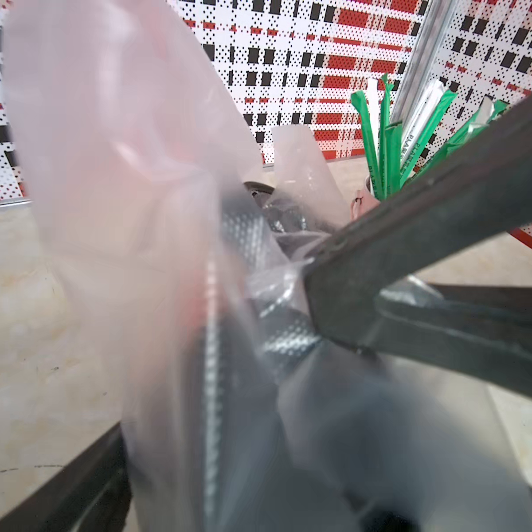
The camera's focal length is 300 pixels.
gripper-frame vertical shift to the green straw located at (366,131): Up by 6.4 cm
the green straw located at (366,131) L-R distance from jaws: Right by 8.0 cm
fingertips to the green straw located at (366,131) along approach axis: 25.0 cm
